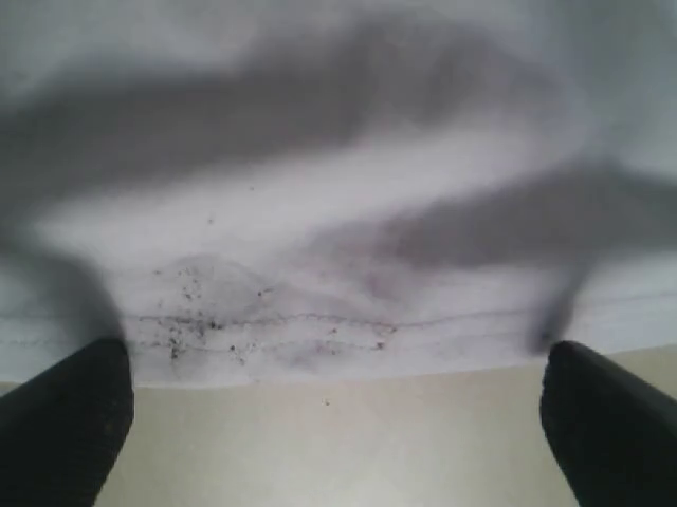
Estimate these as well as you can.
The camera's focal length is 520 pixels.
I need the actual distance from pixel [120, 421] to pixel [515, 356], not the on-screen one.
Answer:
9.5 cm
How far from the camera would you say pixel [47, 68] is?
Answer:
9.7 cm
Out of pixel [209, 94] and pixel [535, 321], which one is the farther away?
Answer:
Pixel [535, 321]
Which is farther from the spot the photo was taken from, pixel [120, 421] or pixel [515, 356]?
Answer:
Pixel [515, 356]
Measure the straight-line distance from pixel [209, 94] to pixel [564, 124].
Answer:
7.3 cm
